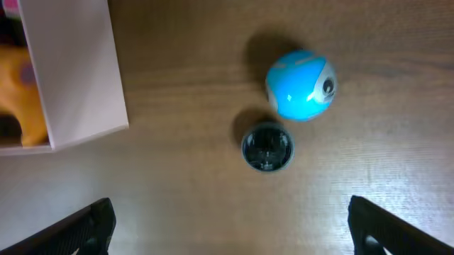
the 3d offset from hand to the toy at pixel (x=19, y=95) in hand frame
(Unit: centimetres) Round it. 16 cm left, then 2 cm up, then 10 cm forward
What is the depth value of the blue ball at pixel (x=301, y=81), in centimetres? Round it. ~18 cm
Is the blue ball at pixel (x=301, y=81) further left than the gripper is? no
Find how much the blue ball at pixel (x=301, y=81) is above or below the end effector axis, per the wrist camera. (Unit: centimetres) Round it. 3 cm up
